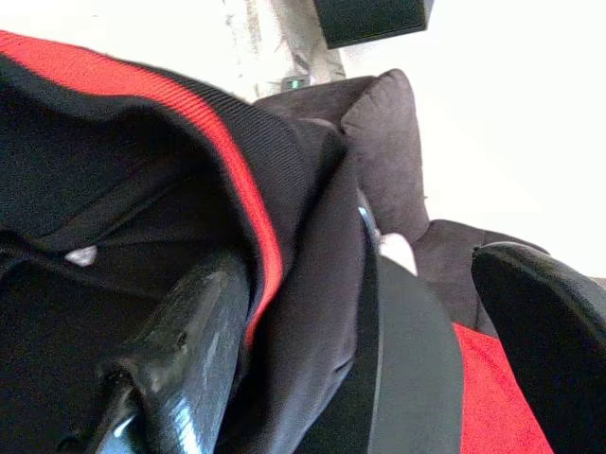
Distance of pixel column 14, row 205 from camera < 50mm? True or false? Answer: False
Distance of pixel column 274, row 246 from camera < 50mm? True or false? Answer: False
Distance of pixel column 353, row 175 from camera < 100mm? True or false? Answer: False
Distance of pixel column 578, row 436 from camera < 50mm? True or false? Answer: False
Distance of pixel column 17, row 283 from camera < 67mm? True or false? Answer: False
